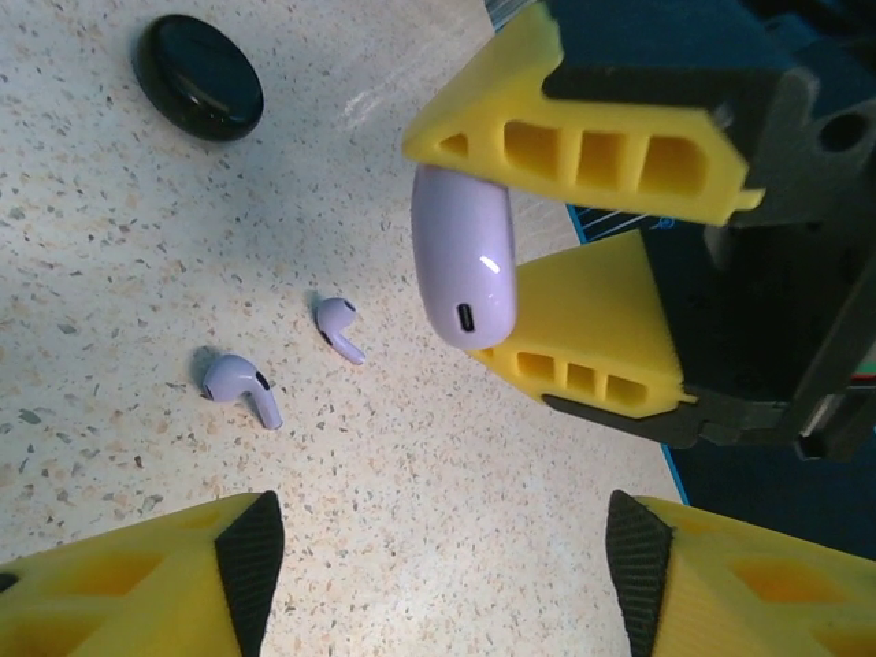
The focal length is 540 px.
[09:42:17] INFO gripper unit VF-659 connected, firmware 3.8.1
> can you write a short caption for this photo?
a yellow and black robot gripper works above a speckled surface with small gadgets on it.
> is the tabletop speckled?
yes, it's speckled
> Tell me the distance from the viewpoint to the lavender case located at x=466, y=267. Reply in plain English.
Depth: 10.8 cm.
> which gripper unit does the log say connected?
the log says gripper unit VF-659 connected.
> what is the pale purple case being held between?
the case is held between the yellow fingers of a gripper.
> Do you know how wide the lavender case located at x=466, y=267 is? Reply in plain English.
The lavender case located at x=466, y=267: about 2.1 cm.
